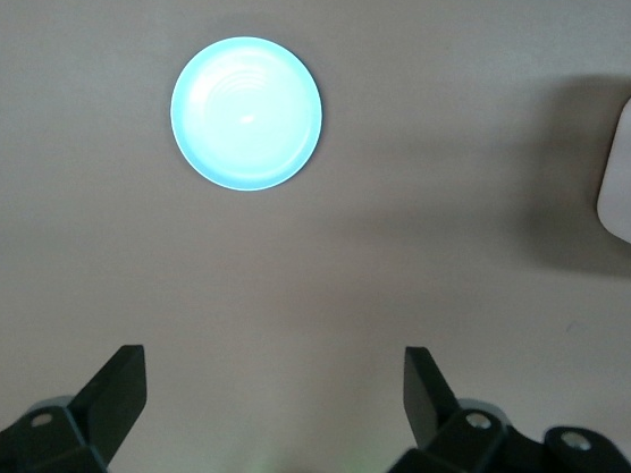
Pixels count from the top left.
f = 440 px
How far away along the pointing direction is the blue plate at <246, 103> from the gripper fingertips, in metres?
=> 0.401 m
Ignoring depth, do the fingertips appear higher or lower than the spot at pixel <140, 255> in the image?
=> lower
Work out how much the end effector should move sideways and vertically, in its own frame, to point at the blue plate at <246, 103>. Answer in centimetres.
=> 5.9 cm left and 15.5 cm up
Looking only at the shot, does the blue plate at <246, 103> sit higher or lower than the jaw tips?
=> higher
